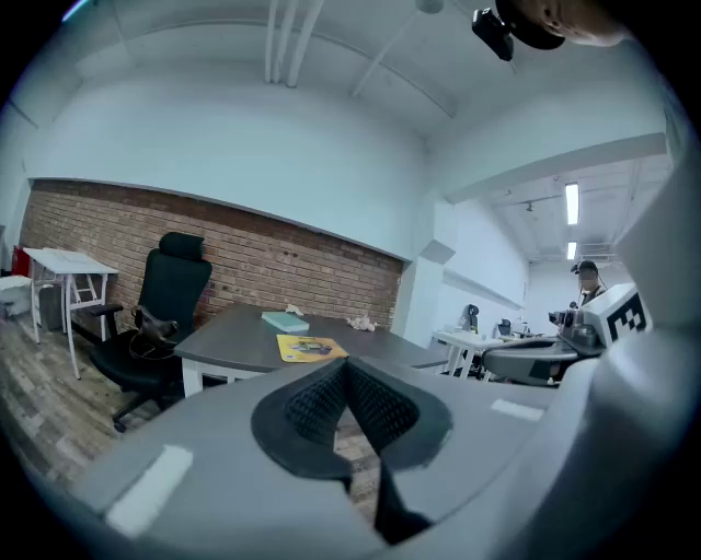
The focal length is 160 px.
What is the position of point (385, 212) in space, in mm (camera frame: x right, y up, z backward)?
(338, 596, -1429)

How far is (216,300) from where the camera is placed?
1.003 m

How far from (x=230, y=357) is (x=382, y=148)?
6.607 feet

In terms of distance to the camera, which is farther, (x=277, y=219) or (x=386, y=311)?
(x=386, y=311)

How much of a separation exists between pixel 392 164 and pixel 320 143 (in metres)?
0.764

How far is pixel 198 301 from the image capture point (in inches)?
37.28

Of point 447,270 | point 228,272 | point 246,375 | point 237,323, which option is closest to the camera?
point 246,375

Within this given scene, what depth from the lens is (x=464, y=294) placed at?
89.80 inches

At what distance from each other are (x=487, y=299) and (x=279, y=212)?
3.739 m

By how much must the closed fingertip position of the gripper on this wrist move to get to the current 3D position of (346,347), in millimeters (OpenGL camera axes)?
(-14, -286, -660)

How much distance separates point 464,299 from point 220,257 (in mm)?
3072

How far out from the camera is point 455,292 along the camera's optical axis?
215.8 centimetres

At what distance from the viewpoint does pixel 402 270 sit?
1687 mm

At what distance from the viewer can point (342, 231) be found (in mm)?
1256

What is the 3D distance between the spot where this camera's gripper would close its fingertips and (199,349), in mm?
573

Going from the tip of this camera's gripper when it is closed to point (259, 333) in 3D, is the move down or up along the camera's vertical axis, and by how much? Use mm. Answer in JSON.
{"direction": "down", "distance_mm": 197}

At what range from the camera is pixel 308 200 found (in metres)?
1.137

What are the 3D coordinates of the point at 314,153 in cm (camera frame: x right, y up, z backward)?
(-26.6, 100.8, -114.1)

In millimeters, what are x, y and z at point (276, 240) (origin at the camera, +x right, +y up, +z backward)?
(-539, 288, -1180)

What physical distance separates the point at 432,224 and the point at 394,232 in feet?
1.213

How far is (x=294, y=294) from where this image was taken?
1.244 metres

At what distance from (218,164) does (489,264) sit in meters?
3.800

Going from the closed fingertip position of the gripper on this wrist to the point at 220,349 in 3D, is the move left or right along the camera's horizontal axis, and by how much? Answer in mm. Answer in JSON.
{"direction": "left", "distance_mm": 427}

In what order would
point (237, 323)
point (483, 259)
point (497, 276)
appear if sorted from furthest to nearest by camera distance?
point (497, 276)
point (483, 259)
point (237, 323)

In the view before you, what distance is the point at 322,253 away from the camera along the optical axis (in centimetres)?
133.3

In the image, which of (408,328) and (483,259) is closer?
(408,328)

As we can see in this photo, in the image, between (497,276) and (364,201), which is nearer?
(364,201)
